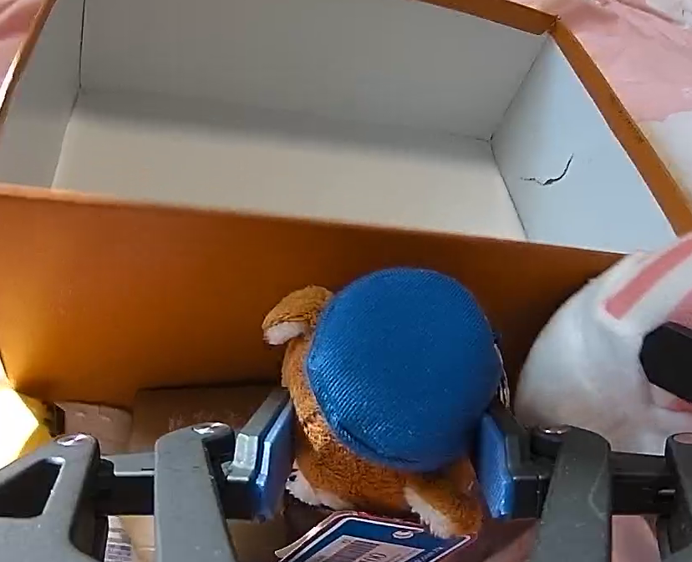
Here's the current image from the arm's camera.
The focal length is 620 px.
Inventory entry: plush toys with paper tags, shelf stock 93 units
**Question:** Say how far the open orange cardboard box at (248,282) is from the spot at pixel (141,99). (Unit: inches)
**Answer:** ~9.1 in

**Question:** 7 in: is the small brown plush toy at (384,414) farther than that from the camera? Answer yes or no.
**Answer:** no

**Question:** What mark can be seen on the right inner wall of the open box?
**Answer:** There is a dark, jagged crack or tear on the white surface.

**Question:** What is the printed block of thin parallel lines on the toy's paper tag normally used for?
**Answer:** Scanning to identify the product

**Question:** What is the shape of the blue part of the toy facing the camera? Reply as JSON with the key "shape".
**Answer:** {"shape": "round"}

**Question:** If I'm looking through this camera, how far away is the pink-and-white striped plush at (666,313)? (Unit: inches)
**Answer:** ~6.4 in

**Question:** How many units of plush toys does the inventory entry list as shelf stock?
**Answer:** 93 units

